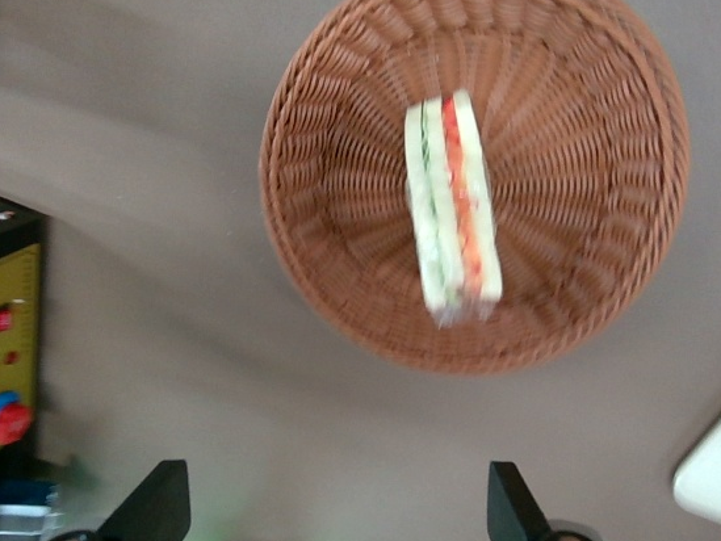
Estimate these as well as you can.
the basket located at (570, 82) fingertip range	13 inches
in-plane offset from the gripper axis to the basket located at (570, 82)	6 inches to the right and 7 inches up
